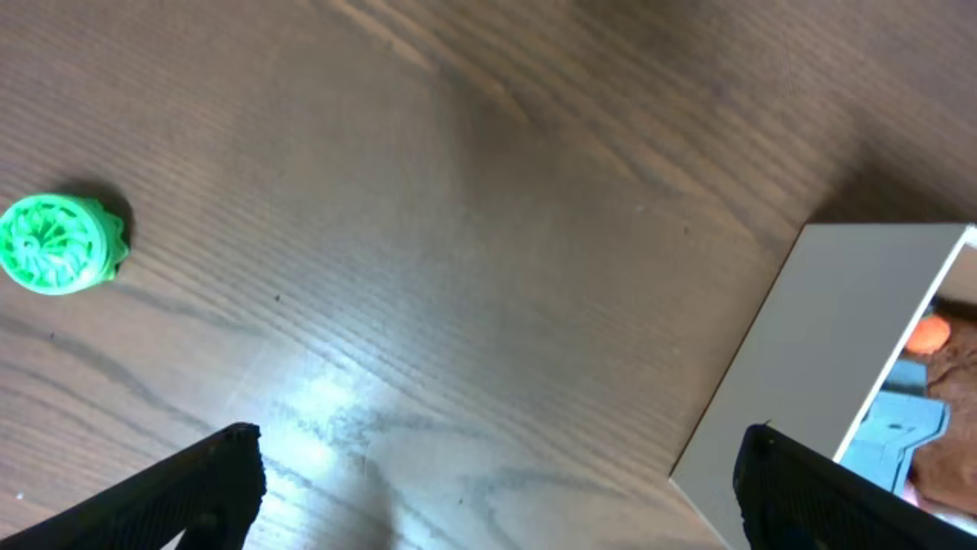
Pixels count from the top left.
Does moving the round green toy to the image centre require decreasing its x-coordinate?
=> No.
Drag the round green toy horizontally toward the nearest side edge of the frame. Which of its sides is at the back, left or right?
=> Right.
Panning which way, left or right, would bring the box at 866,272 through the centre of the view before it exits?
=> Right.
